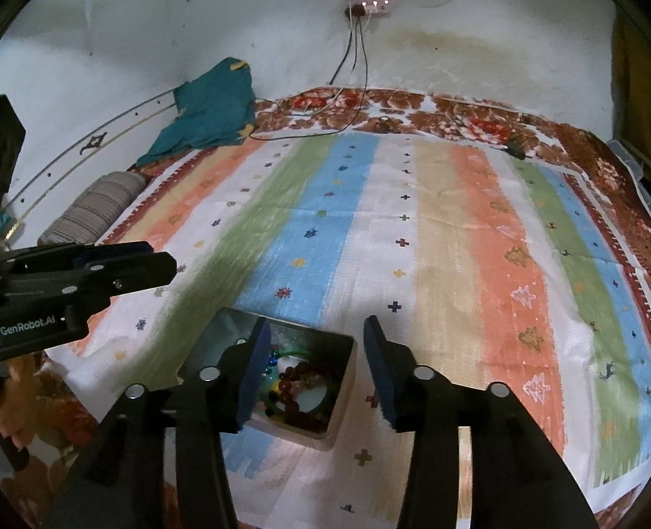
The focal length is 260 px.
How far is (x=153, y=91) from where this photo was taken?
82.5 cm

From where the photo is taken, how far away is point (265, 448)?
0.629 ft

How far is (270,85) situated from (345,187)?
829mm

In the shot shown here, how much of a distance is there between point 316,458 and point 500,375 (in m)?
0.207

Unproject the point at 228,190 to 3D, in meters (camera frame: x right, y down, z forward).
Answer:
(-0.215, -0.163, 0.536)

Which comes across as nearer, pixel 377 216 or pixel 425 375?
pixel 425 375

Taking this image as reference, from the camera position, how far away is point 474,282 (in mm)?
308

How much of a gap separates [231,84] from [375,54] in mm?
610

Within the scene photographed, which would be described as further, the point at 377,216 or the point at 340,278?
the point at 377,216

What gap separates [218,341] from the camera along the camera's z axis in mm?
248

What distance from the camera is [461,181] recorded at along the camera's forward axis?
0.483 meters

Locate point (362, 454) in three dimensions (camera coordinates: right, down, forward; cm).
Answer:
(3.3, 16.5, 18.1)

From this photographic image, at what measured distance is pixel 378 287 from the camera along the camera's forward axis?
32.1 cm

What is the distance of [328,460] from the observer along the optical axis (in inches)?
7.11

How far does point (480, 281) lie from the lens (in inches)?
12.12

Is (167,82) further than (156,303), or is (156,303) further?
(167,82)

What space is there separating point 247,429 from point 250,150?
70.6cm

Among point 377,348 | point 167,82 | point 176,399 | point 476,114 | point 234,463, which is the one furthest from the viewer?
point 167,82

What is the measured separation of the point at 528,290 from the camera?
0.939 feet

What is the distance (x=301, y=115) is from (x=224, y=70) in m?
0.491

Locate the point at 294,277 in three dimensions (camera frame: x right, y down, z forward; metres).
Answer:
(-0.042, 0.018, 0.350)

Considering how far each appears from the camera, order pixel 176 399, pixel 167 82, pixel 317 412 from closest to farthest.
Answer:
pixel 176 399, pixel 317 412, pixel 167 82

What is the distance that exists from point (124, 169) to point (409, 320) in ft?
3.758
